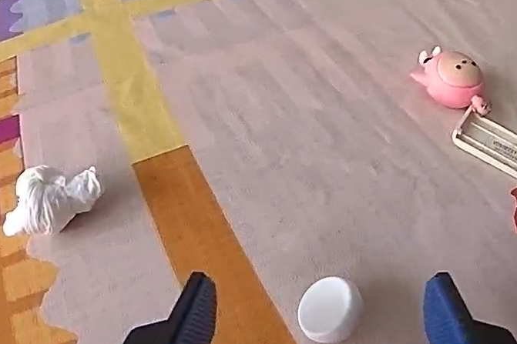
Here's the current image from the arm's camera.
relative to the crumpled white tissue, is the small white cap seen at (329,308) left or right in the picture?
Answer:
Right
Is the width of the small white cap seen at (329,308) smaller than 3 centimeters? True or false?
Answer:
True
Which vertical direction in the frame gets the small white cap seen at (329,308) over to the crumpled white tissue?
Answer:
Up
